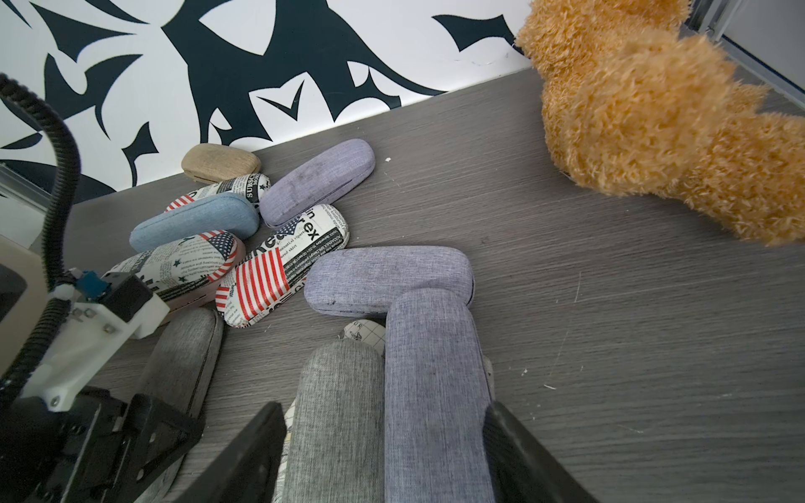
fingertips to the grey case at (356, 278) along approach axis (centimeters):
15.3
left or right the grey case at (356, 278):
left
